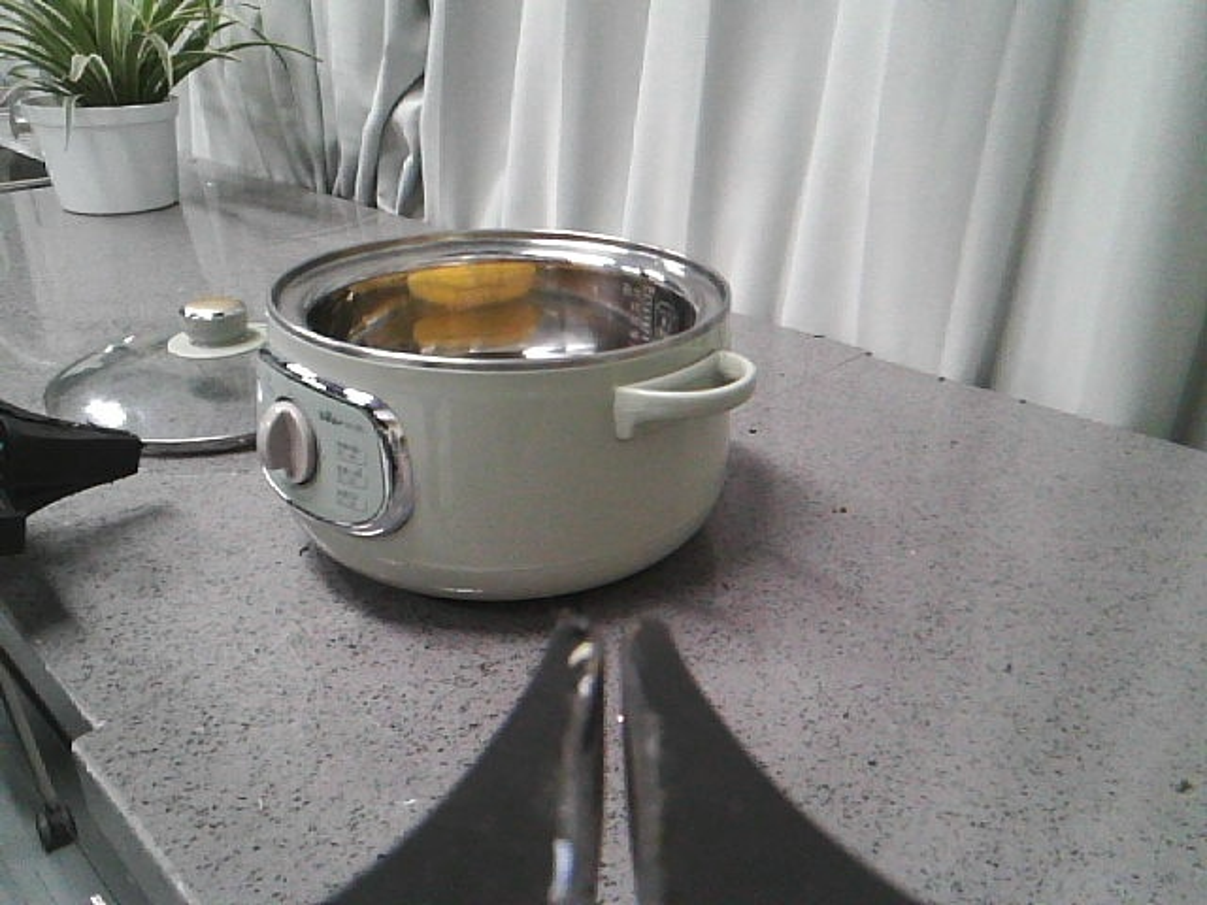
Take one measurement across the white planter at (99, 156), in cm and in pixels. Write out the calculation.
Real size ≈ 12.8 cm
Endpoints: (99, 108), (99, 213)
Size in pixels = 213 - 108 = 105 px
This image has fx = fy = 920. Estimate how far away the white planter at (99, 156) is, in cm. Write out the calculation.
Depth = focal length · real size / size in pixels = 920 · 12.8 / 105 = 112.2 cm
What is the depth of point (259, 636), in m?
0.43
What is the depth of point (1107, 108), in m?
0.62
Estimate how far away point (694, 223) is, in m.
0.87
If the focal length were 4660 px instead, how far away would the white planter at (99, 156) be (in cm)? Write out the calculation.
Depth = focal length · real size / size in pixels = 4660 · 12.8 / 105 = 568.1 cm
